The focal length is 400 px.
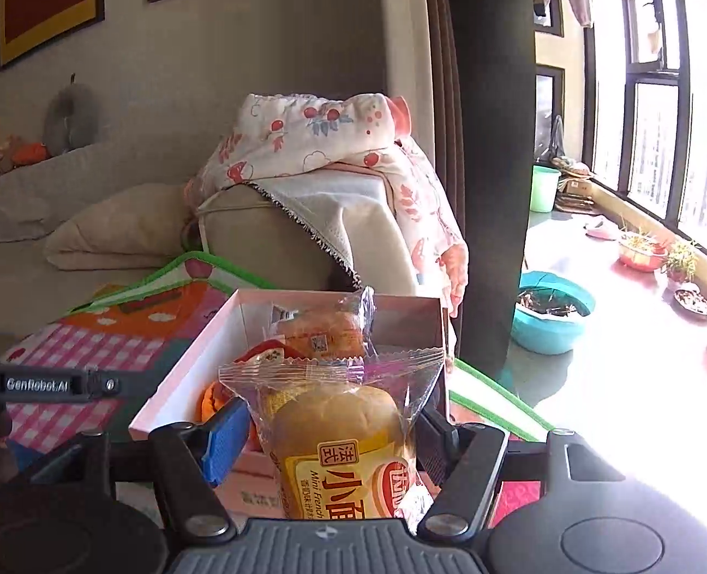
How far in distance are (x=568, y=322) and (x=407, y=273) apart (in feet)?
2.895

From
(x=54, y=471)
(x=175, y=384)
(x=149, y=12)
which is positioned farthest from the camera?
(x=149, y=12)

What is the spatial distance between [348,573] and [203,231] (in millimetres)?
515

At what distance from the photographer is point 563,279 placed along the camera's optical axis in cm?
138.9

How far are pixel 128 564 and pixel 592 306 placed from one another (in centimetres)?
146.5

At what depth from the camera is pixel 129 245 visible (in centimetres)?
71.4

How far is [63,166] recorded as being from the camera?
1.101 m

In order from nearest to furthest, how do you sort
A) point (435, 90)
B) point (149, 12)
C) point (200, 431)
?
point (200, 431), point (435, 90), point (149, 12)

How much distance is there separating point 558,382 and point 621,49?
8.697 ft

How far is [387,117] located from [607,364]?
1168 mm

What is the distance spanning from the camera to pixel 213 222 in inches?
19.68

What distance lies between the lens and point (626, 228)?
2268mm

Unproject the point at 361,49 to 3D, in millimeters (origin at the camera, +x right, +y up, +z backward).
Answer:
(35, 726, -1091)

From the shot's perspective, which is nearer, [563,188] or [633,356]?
[633,356]

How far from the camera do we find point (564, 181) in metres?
2.814

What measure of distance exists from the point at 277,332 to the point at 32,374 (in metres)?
0.219

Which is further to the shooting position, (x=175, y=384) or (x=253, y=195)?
(x=253, y=195)

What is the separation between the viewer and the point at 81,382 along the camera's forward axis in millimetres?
165

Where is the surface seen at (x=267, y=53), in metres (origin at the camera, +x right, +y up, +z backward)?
(-0.258, 0.747, -1.120)

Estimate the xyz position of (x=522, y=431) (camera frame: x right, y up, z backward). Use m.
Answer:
(0.142, -0.118, -0.304)

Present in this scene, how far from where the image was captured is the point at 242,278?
51.7 cm

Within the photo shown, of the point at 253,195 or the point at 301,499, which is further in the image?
the point at 253,195

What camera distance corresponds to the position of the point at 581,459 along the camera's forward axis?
0.253 ft
